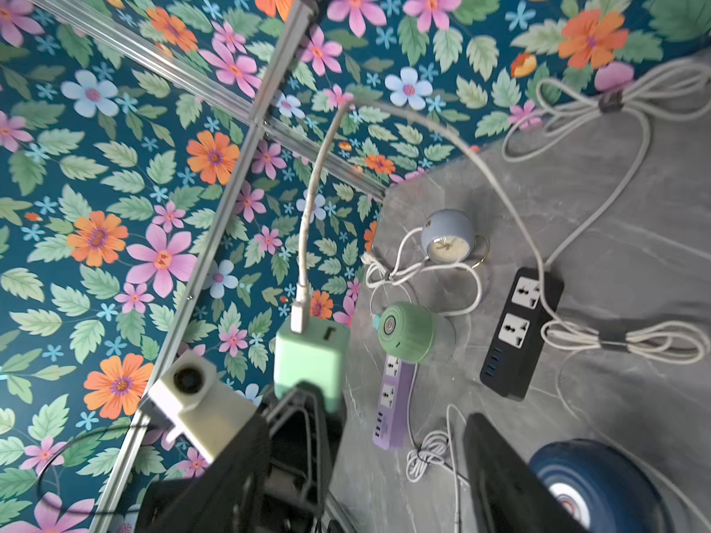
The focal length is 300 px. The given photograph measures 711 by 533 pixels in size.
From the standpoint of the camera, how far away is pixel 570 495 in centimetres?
22.4

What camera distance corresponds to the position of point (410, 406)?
537 millimetres

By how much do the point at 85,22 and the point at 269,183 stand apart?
43.0 centimetres

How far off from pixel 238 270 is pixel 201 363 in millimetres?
544

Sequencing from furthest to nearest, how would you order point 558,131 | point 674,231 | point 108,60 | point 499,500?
point 108,60, point 558,131, point 674,231, point 499,500

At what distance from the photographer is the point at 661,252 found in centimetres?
31.0

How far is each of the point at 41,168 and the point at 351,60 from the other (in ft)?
1.984

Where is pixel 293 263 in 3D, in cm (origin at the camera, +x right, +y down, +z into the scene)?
(-16.8, -0.9, 81.2)

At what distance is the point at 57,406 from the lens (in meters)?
0.583

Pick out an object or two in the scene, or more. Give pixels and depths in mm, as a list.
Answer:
- black power strip (521,332): 378 mm
- pale blue alarm clock (449,235): 466 mm
- purple power strip (392,402): 534 mm
- mint-green grinder (406,332): 444 mm

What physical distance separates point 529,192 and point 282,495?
48.8 cm

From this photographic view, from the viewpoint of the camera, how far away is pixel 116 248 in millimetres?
621

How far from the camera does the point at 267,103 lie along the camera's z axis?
25.70 inches

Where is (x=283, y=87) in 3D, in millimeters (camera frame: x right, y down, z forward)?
(-153, -355, 626)

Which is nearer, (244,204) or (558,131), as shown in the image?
(558,131)

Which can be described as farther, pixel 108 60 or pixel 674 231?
pixel 108 60

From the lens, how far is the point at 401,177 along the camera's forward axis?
0.816 meters

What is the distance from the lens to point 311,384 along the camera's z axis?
182 mm
